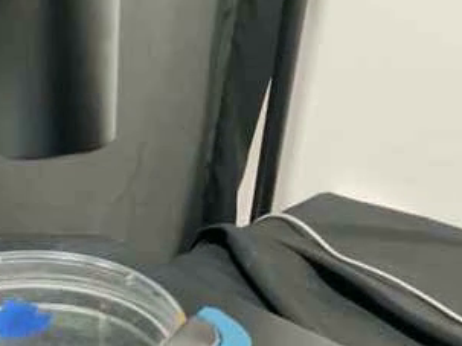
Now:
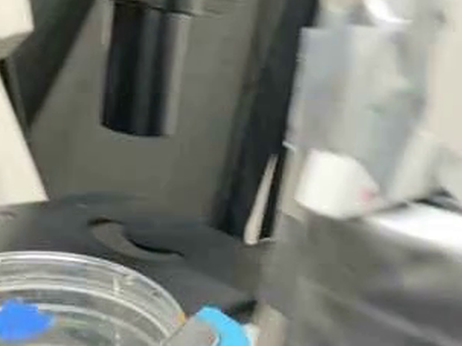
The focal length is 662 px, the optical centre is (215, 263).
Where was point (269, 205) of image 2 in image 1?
[264, 164]
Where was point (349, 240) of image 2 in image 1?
out of view
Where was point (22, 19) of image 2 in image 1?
out of view
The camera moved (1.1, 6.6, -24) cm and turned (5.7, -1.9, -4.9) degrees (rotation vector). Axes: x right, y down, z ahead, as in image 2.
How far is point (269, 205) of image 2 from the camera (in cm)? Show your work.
In image 1: (264, 164)
Lens distortion: small
Without the rotation = (264, 164) rotated by (-5.7, 1.9, 4.9) degrees = (291, 236)
Shift in y = 236 − 205 = 31 px
Pixels from centre = 236 − 263 = -27 px
Depth = (focal length × move down − pixels from centre × move ahead) ÷ shift = (662 × 6.6 − (-27) × (-24)) ÷ 31 = (4369.2 − 648) ÷ 31 = 3721.2 ÷ 31 = 120.0 cm
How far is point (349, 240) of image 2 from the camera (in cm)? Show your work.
In image 1: out of view, so can't triangulate
Estimated depth ≈ 29.8 cm
